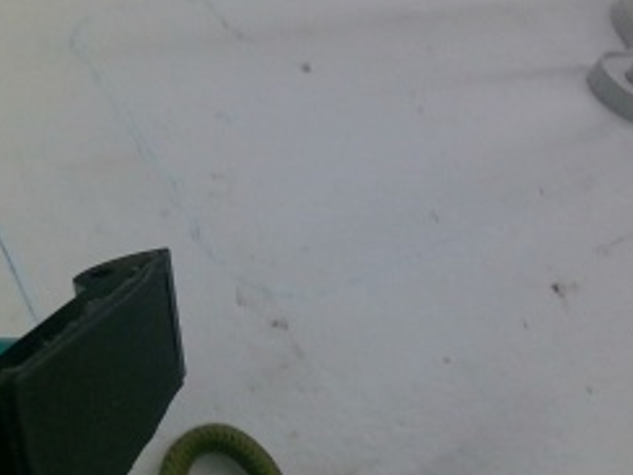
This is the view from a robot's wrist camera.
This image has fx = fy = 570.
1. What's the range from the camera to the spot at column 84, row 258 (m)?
0.185 m, roughly.
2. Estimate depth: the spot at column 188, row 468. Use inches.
About 5.8 in.
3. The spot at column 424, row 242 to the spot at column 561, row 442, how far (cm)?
Just about 8.7 cm.
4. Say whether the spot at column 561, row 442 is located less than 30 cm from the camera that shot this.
yes
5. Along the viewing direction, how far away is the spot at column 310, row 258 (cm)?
Roughly 20.2 cm from the viewpoint.
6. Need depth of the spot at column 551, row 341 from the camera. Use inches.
It's roughly 7.9 in from the lens.
